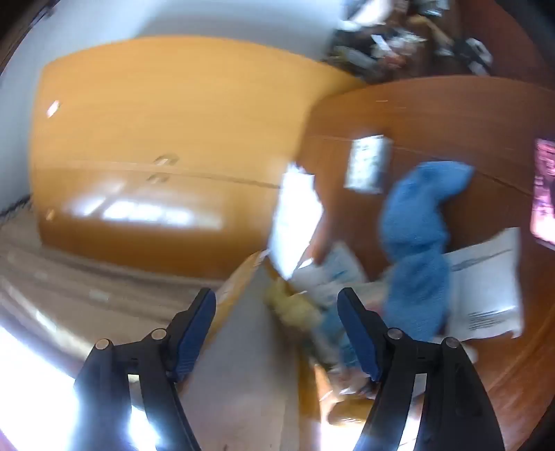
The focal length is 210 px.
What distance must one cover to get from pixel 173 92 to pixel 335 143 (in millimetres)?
480

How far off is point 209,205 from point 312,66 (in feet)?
1.813

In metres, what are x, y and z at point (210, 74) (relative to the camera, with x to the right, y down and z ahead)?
(-0.188, -0.451, 0.458)

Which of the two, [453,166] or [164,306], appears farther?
[164,306]

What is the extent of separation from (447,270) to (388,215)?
64 mm

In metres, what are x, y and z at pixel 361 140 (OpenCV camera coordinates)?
(0.115, -0.126, 0.252)

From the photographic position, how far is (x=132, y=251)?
682 mm

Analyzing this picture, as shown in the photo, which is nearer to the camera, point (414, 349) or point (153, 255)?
point (414, 349)

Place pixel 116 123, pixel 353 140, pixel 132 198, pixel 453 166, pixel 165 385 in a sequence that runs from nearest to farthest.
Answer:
pixel 165 385, pixel 453 166, pixel 353 140, pixel 116 123, pixel 132 198

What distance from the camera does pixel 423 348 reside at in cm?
6.1

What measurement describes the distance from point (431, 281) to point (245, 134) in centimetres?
59.1

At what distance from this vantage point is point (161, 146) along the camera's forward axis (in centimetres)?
53.7

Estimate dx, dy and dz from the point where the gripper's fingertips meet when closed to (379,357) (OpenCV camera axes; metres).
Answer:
(0.036, 0.009, -0.067)

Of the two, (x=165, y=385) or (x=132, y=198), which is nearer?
(x=165, y=385)

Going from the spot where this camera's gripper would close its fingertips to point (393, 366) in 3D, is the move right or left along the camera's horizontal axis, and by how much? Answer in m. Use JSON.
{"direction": "right", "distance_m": 0.038}

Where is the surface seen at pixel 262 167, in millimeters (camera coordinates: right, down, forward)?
(-44, -202, 631)

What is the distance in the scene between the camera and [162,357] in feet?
0.198

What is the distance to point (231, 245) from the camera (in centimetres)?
74.5

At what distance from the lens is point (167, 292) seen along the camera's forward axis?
65.2 cm

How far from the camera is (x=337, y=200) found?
348 mm

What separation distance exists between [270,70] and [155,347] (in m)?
0.662

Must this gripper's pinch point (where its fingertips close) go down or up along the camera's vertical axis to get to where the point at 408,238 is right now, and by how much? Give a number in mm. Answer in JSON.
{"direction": "up", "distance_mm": 32}

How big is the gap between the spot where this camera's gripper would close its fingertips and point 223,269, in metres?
0.694

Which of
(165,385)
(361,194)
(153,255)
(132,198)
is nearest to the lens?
(165,385)

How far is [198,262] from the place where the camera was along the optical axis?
0.754 m

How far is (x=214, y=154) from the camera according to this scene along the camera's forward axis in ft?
1.920

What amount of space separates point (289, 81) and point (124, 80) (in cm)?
51.4
